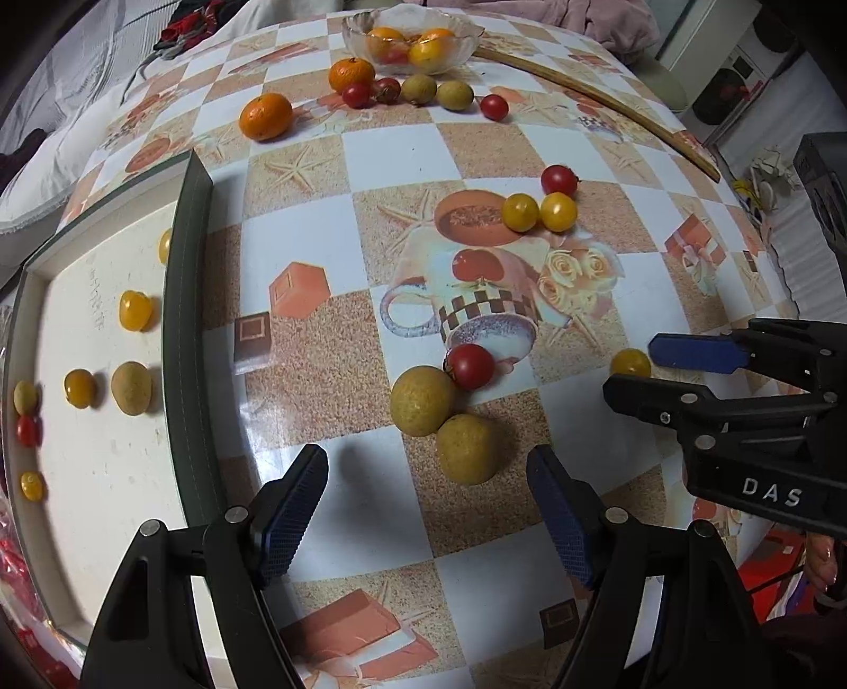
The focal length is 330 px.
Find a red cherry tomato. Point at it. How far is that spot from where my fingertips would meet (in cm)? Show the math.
Where the fingertips would meet: pixel (426, 447), depth ~ 13.1 cm
Red cherry tomato: pixel (469, 364), depth ~ 13.1 cm
Forward = object depth - fingertip depth = 13.1 - 13.1 = 0.0 cm
Right of the fingertips ~ 1.7 cm
Down from the fingertips ~ -3.4 cm
Straight-line distance = sqrt(forward**2 + right**2 + down**2) = sqrt(0.0**2 + 1.7**2 + (-3.4)**2) = 3.8 cm
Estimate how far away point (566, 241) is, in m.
0.17
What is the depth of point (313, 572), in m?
0.12
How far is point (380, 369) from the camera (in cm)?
14.3
